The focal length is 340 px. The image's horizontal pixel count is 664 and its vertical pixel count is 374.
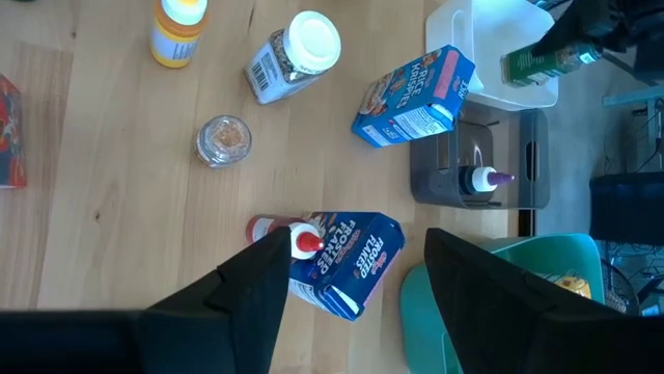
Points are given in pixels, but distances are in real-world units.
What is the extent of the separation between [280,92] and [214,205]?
0.12 metres

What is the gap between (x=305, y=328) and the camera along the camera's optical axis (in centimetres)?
35.8

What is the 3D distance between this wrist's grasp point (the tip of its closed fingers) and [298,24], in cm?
19.9

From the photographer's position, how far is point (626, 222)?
234.7 centimetres

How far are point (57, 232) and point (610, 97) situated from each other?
3.69m

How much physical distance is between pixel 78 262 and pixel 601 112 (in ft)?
11.45

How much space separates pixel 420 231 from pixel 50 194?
0.39 metres

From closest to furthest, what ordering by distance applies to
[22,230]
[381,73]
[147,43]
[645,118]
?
[22,230] → [147,43] → [381,73] → [645,118]

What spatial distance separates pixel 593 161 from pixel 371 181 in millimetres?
2992

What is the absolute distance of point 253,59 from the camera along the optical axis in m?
0.31

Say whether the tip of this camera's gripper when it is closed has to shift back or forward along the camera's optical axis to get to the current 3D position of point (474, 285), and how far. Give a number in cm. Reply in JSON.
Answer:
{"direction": "back", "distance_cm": 3.2}

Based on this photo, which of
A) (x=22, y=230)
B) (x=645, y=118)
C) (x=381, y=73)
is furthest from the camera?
(x=645, y=118)

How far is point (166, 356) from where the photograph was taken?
3.9cm

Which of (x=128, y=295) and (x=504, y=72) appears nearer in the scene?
(x=128, y=295)

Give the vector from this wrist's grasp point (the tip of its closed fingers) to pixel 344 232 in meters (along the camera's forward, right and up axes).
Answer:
(0.168, 0.001, -0.020)

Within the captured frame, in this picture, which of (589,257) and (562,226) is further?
(562,226)

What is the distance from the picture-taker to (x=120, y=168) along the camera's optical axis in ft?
0.91

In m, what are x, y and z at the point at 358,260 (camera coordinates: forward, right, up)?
(0.244, 0.020, -0.054)

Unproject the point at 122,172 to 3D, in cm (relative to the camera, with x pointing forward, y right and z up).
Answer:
(27.9, -17.3, 1.0)

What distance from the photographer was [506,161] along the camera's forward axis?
52.1 centimetres

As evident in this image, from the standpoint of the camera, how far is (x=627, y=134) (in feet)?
9.69

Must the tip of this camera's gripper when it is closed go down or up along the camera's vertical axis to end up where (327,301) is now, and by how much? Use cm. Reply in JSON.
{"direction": "down", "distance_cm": 6.5}

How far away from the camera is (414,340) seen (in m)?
0.40

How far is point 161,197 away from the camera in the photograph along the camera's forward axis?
0.29 metres

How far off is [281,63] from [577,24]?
0.33 m

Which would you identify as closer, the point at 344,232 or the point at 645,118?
the point at 344,232

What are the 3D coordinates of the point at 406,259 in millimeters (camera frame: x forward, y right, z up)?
(435, 96, -95)
